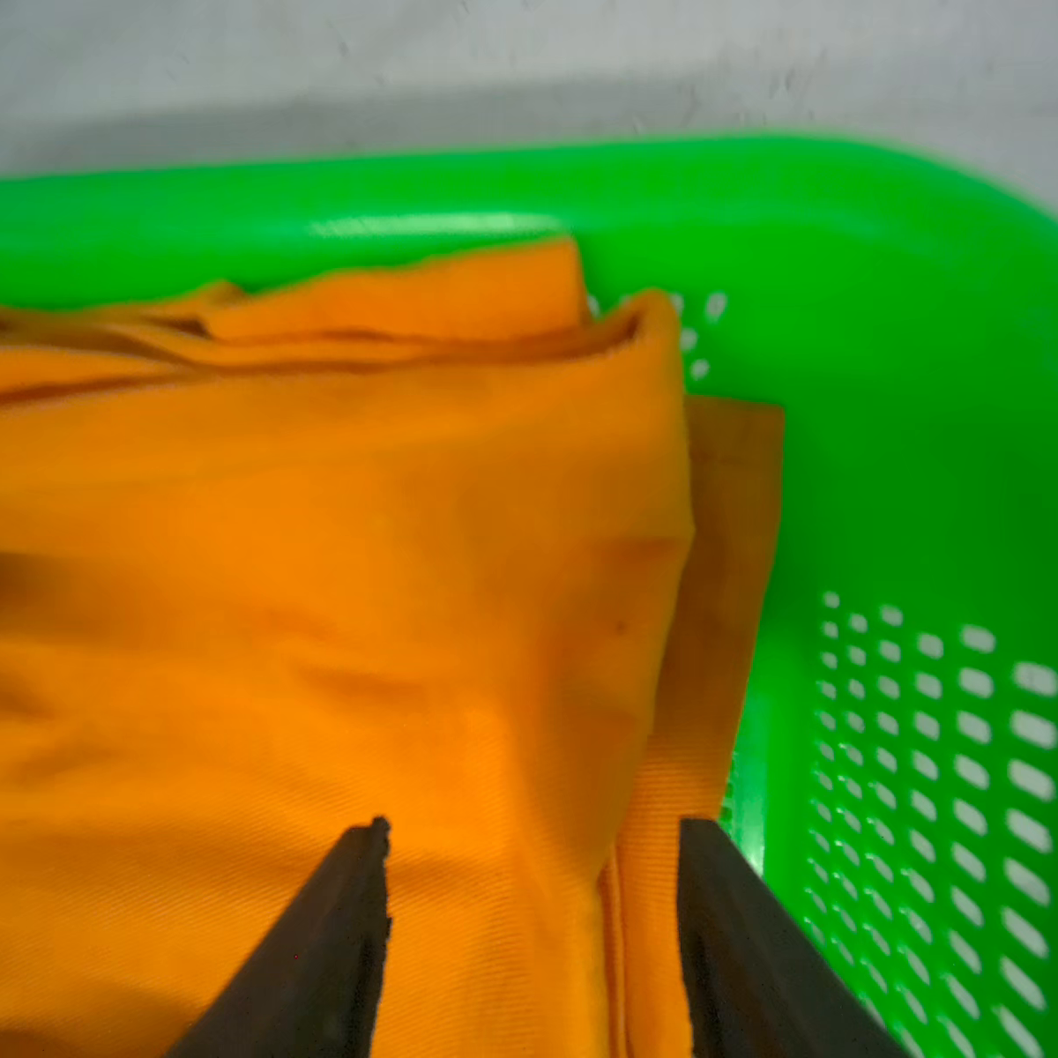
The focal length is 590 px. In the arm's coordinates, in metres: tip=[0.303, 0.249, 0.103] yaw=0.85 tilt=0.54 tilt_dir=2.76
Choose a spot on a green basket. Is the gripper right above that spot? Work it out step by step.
Green basket: at (1007, 787)
Where the gripper would land: (572, 749)
Offset right in the picture: about 0.083 m
Offset up in the picture: about 0.007 m, ignoring height (the point only appears below the landing spot because of the viewpoint)
Picture right, in the arm's axes = (cos(yaw), sin(yaw)) = (cos(0.85), sin(0.85)) = (0.660, 0.751)
Picture up, in the arm's axes = (-sin(yaw), cos(yaw)) = (-0.751, 0.660)
Move = offset right * picture right + offset up * picture up = 0.083 * (0.660, 0.751) + 0.007 * (-0.751, 0.660) = (0.050, 0.067) m
Target = tip + move = (0.303, 0.249) + (0.050, 0.067) = (0.353, 0.316) m
Length of the move = sqrt(0.050^2 + 0.067^2) = 0.084 m
Lined up (within 0.02 m)? 0.084 >= 0.02, so no
